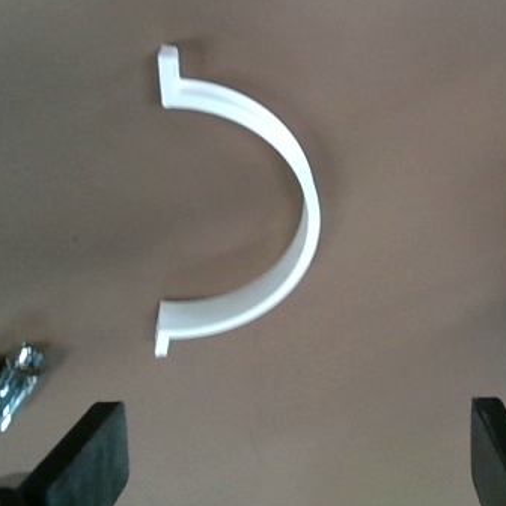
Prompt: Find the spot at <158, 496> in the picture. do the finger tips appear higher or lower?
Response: In the picture, the finger tips appear higher than the spot at <158, 496>.

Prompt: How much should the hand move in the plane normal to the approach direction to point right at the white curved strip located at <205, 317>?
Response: It's 0.075 meters to the left and 0.036 meters down.

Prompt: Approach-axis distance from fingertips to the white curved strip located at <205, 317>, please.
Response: 0.206 meters from the fingertips.

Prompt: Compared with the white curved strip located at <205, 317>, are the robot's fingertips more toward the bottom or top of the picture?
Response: The robot's fingertips are closer to the bottom edge than the white curved strip located at <205, 317>.

